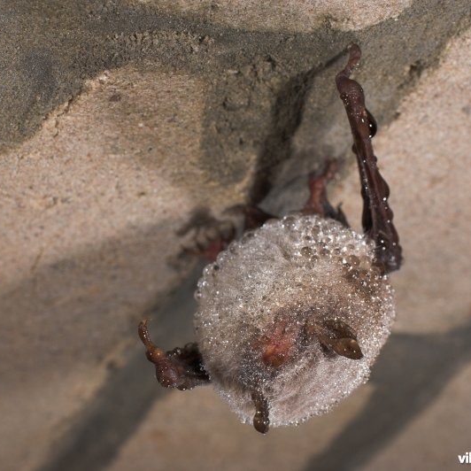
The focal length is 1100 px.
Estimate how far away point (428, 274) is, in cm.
22.4
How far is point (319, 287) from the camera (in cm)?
16.3
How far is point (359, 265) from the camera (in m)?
0.168
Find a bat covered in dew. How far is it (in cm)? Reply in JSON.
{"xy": [295, 296], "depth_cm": 16.2}
